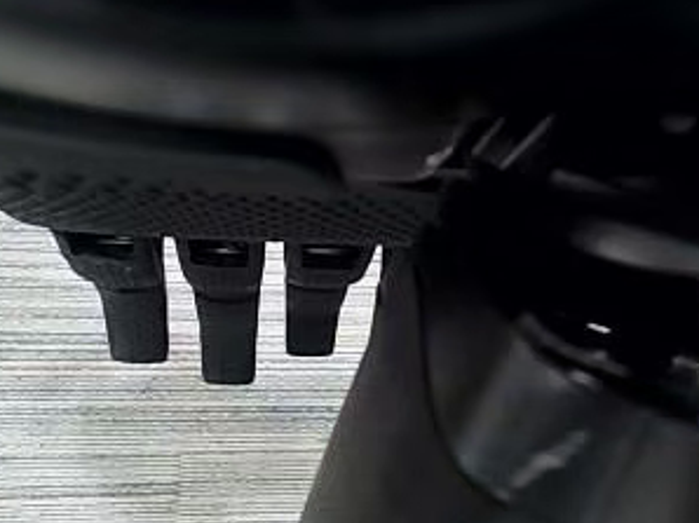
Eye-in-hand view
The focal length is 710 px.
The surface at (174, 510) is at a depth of 22.2 in.
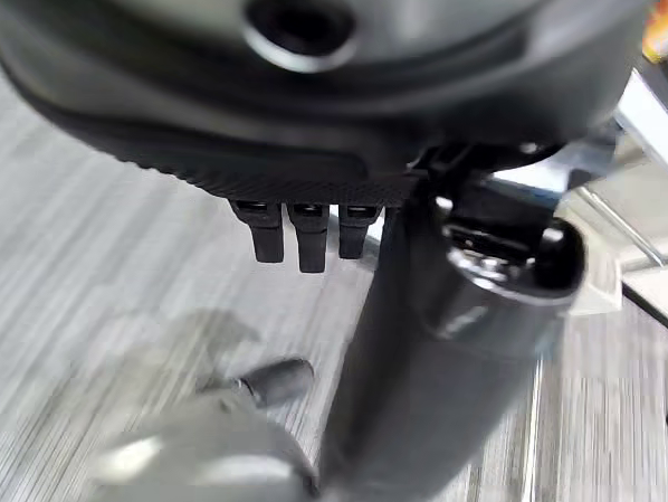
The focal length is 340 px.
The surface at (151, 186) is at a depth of 25.7 in.
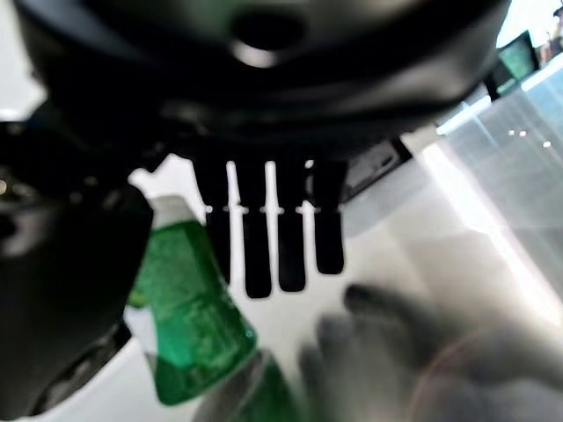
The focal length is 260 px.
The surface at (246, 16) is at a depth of 1.7 in.
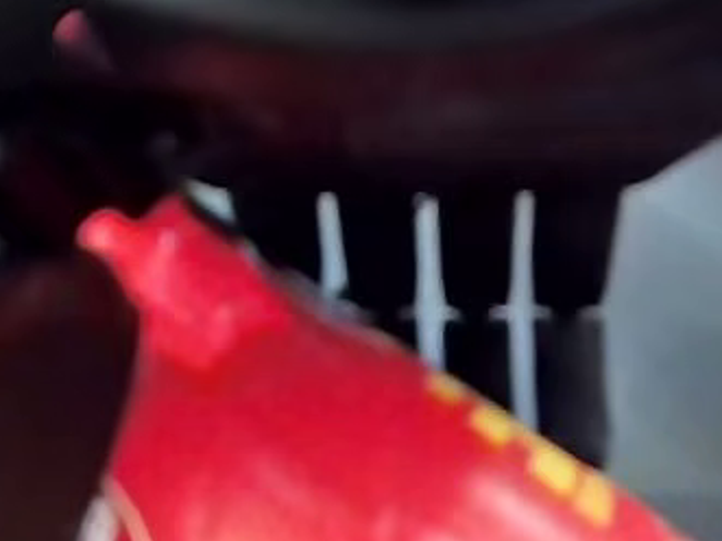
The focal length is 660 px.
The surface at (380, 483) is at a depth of 2.9 in.
